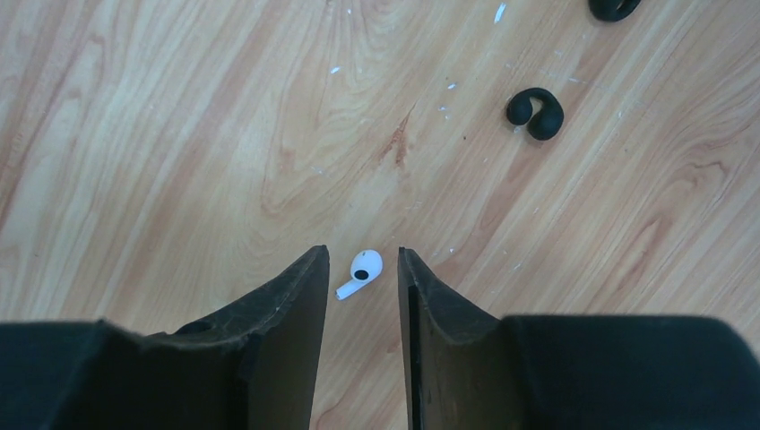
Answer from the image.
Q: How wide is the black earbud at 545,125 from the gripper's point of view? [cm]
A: 1.8 cm.
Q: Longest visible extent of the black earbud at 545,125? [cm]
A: 2.7 cm.
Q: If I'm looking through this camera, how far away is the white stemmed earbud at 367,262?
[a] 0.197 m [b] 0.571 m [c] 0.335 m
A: a
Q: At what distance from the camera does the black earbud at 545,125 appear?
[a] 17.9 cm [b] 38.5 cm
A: a
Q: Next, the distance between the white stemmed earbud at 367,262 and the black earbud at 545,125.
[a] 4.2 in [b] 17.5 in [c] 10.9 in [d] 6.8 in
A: a
